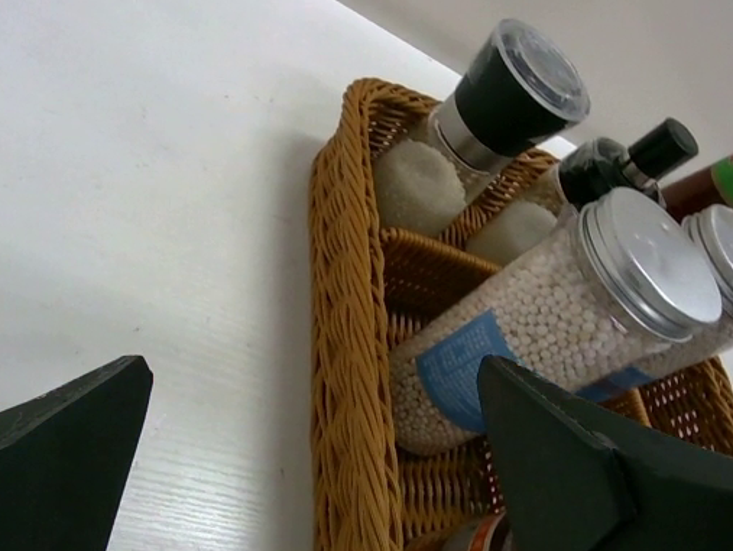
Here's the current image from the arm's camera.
Query: What's the straight distance from the surface at (x=253, y=101) over to the white worktop at (x=94, y=168), in m? Use a full sentence.
Result: The surface at (x=253, y=101) and the white worktop at (x=94, y=168) are 0.128 meters apart.
Query: Find the distance between the surface at (x=126, y=379) and the surface at (x=313, y=451). Use m. Use a full sentence.
Result: distance from the surface at (x=126, y=379) to the surface at (x=313, y=451) is roughly 0.145 meters
Query: What depth would a depth sensor at the camera report for the surface at (x=253, y=101), in m? Use a full sentence.
Result: The surface at (x=253, y=101) sits 0.373 meters from the camera.
Query: distance the surface at (x=302, y=74) and the surface at (x=697, y=9)
Use m. Use a full sentence.
Result: The surface at (x=302, y=74) and the surface at (x=697, y=9) sit about 0.377 meters from each other.
Query: From where this photo was taken, how far away is the white worktop at (x=94, y=168), in m? Use a full sentence.
Result: The distance between the lens and the white worktop at (x=94, y=168) is 0.279 meters.
